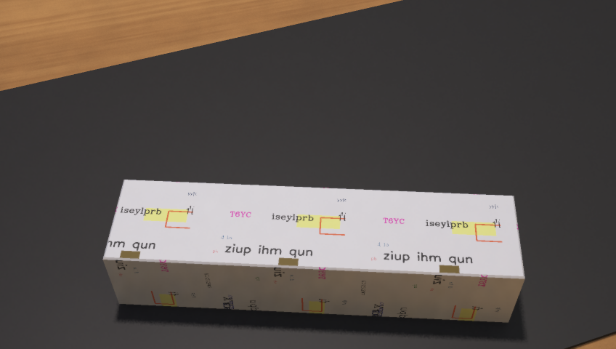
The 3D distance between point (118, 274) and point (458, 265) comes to 6.0 inches.
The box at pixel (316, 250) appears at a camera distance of 14.0 inches.
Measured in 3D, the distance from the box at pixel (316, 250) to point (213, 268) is 1.8 inches.
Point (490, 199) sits 14.7 inches from the camera.
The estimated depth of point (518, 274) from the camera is 13.7 inches.
